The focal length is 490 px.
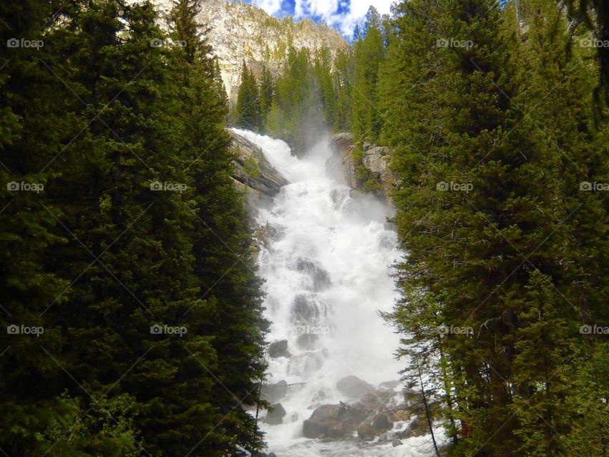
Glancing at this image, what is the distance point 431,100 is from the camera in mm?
17979

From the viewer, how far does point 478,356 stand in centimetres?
1337

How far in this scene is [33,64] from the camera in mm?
7457

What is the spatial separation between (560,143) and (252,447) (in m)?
16.7

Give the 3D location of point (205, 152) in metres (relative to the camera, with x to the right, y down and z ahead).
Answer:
(-3.71, -2.83, 18.29)

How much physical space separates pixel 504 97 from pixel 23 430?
14.0 m

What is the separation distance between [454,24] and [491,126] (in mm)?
3434

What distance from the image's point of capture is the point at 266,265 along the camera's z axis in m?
45.4

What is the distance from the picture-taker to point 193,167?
58.5 feet

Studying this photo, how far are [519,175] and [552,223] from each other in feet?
5.12

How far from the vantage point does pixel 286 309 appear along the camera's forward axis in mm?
41671

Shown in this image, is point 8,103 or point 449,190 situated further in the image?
point 449,190

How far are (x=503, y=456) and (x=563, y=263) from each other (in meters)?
5.50

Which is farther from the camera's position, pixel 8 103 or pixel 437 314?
pixel 437 314

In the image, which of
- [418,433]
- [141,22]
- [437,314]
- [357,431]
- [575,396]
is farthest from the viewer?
[357,431]

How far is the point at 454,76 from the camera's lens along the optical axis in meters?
14.7

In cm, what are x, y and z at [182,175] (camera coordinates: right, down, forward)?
(-339, -149, 1358)

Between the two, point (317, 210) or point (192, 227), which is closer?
point (192, 227)

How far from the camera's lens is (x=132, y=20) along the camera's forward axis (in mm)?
13631

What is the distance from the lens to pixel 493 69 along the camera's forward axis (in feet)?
48.4

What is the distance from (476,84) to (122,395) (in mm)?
12419

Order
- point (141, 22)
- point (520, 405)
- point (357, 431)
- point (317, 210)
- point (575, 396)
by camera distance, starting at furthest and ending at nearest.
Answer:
point (317, 210), point (357, 431), point (141, 22), point (520, 405), point (575, 396)

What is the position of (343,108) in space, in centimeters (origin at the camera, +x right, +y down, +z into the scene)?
(545, -1664, 6803)
